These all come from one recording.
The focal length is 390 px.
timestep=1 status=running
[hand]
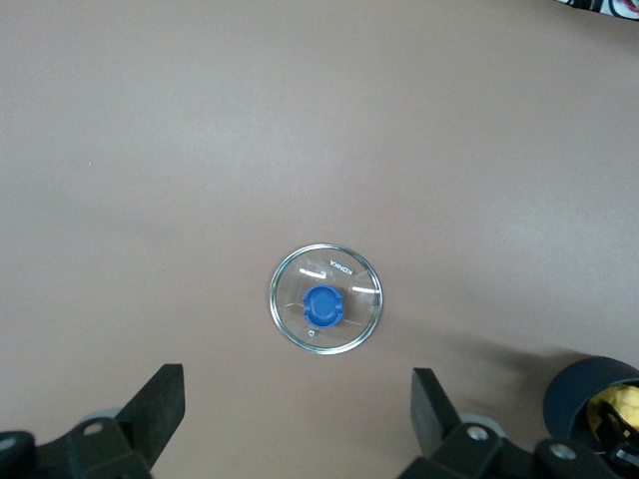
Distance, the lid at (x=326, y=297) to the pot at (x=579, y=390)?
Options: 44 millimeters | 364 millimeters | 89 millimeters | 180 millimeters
364 millimeters
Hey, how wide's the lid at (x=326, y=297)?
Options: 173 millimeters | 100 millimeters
173 millimeters
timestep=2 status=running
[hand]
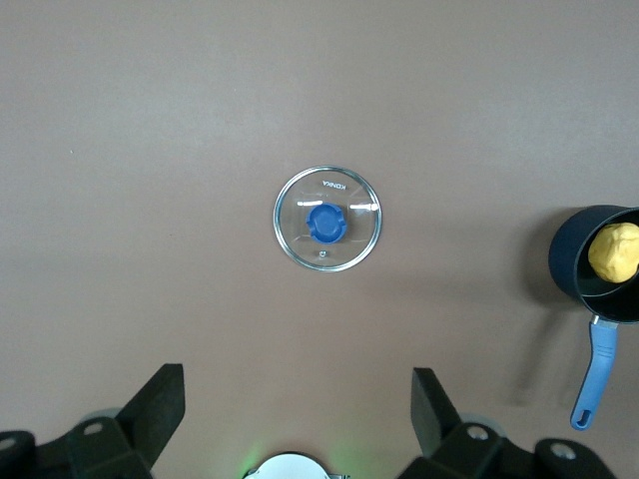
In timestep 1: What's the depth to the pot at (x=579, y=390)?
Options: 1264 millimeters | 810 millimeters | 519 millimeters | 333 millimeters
519 millimeters
